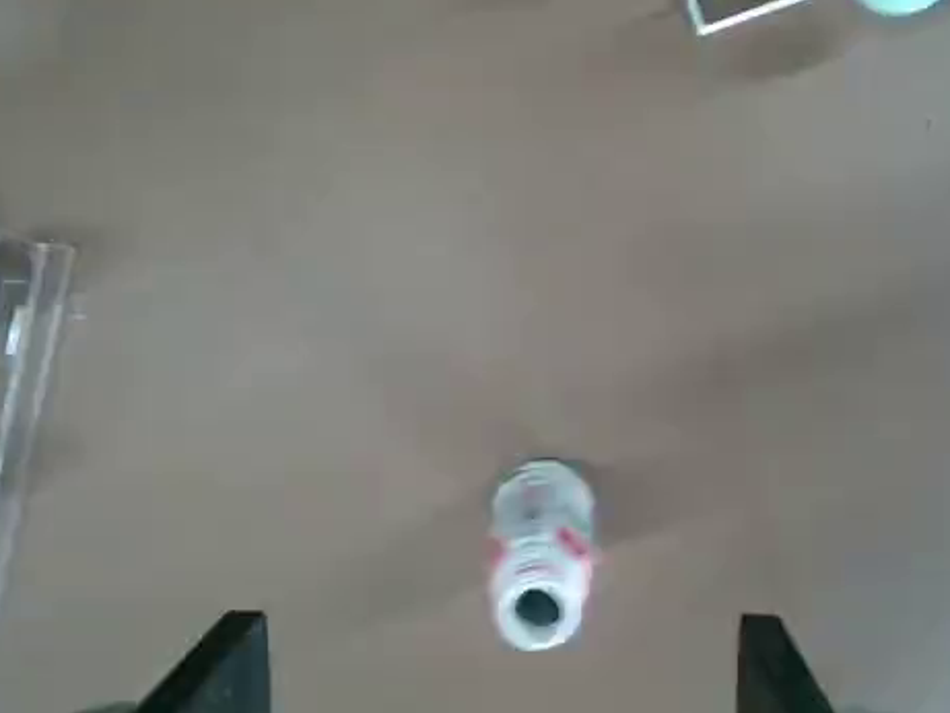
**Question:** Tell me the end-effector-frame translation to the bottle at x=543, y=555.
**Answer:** 0.1 cm left, then 8.5 cm down, then 26.5 cm forward

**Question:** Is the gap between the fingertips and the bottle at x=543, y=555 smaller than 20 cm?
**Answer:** no

